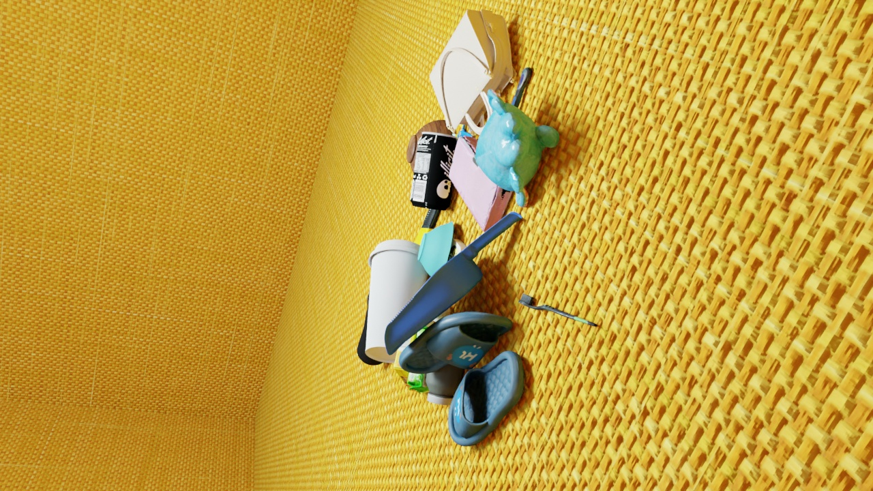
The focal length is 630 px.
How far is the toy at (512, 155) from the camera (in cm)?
89.9
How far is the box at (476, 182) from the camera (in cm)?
109.6
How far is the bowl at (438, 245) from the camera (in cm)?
119.3
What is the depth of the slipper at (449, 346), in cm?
94.6
